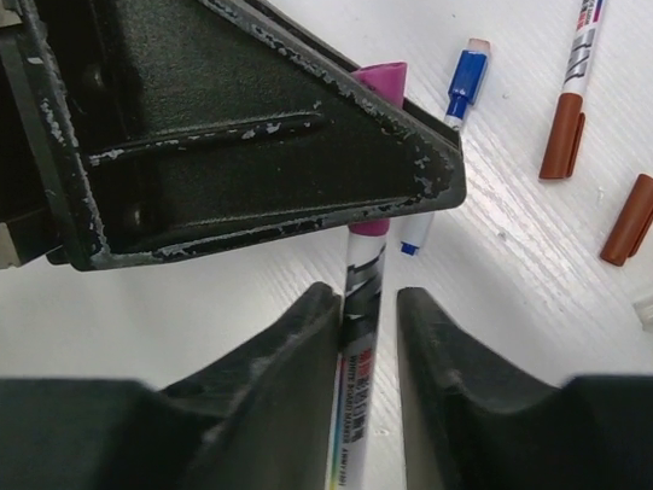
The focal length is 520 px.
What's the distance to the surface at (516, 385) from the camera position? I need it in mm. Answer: 74 mm
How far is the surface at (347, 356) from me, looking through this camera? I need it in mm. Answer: 140 mm
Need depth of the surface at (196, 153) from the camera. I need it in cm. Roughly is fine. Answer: 12 cm
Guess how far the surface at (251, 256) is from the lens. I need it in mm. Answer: 286 mm
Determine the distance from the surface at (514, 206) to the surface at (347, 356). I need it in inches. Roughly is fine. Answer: 6 in
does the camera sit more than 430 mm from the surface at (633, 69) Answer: no
